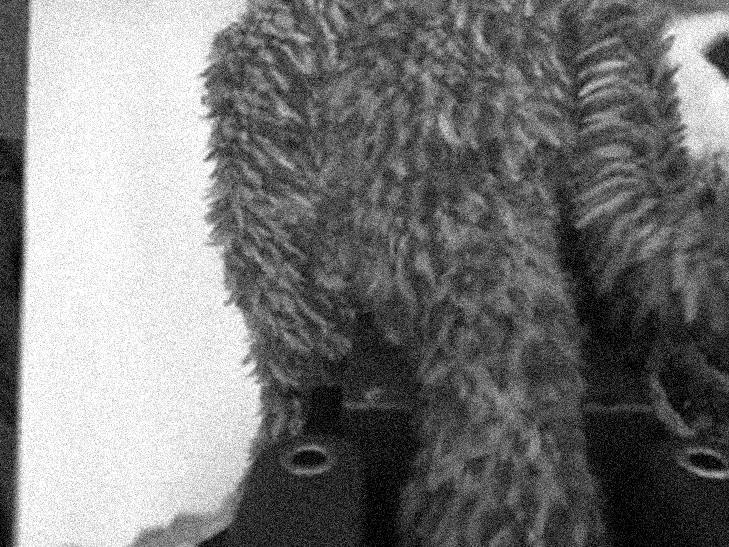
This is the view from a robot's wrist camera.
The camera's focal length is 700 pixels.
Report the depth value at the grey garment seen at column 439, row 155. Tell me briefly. About 0.089m.
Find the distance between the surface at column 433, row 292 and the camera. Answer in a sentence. I'd estimate 0.079m.
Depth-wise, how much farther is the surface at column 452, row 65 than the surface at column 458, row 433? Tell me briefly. About 0.026m.
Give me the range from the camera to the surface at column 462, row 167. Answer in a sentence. The surface at column 462, row 167 sits about 0.087m away.
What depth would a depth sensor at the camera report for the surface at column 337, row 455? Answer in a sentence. That's 0.071m.
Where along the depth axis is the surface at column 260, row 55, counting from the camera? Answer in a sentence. It's about 0.114m away.
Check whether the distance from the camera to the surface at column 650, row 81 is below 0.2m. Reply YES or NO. YES
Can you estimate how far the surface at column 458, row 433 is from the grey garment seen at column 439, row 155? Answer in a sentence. That's roughly 0.037m.
